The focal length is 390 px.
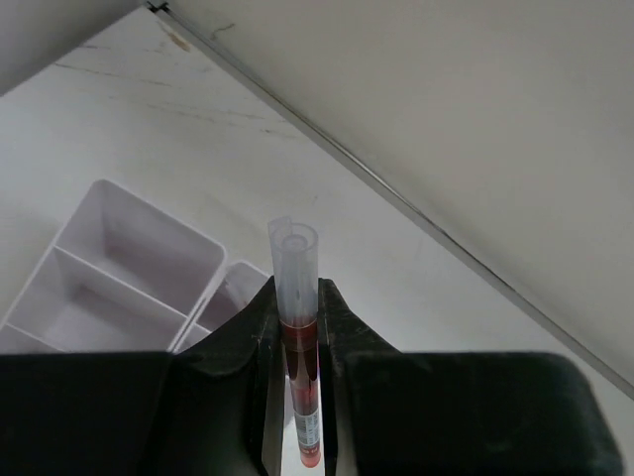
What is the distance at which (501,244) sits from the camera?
50.0 cm

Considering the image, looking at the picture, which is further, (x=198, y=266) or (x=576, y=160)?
(x=576, y=160)

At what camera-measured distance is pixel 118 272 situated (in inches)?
13.42

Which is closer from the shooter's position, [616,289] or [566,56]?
[566,56]

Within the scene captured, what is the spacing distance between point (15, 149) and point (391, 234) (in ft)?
1.297

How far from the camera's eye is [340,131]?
0.494 meters

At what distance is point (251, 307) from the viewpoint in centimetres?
10.9

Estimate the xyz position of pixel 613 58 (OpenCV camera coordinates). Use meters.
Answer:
(0.218, -0.137, 0.284)

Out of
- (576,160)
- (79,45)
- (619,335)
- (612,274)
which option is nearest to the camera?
(576,160)

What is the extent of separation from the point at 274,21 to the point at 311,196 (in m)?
0.193

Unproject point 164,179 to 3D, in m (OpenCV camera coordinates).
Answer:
(-0.157, -0.064, 0.391)

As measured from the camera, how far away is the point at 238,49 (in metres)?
0.473

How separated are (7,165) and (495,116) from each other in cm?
44.9

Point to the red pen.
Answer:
(295, 273)

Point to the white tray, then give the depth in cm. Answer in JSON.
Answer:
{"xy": [139, 238], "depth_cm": 29.7}

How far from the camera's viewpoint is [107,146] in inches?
14.92

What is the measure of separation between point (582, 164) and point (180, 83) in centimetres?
42.2

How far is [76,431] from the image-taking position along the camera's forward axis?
30mm

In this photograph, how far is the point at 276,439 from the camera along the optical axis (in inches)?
4.01
